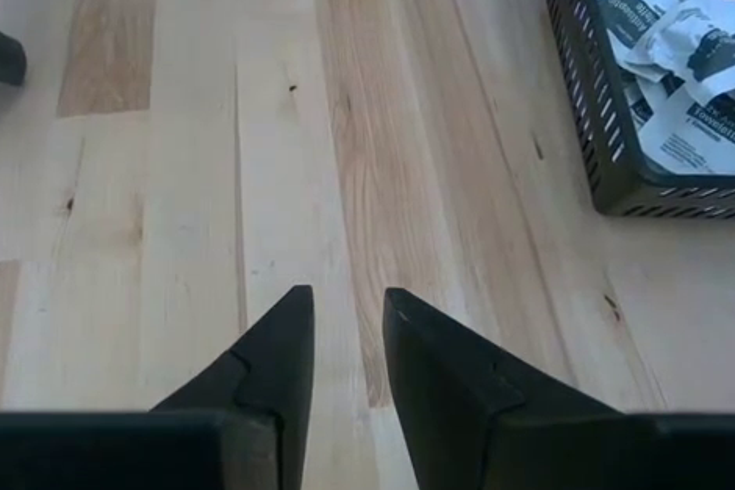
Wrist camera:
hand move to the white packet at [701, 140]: 15.6 centimeters to the right, 1.4 centimeters up, 11.5 centimeters forward
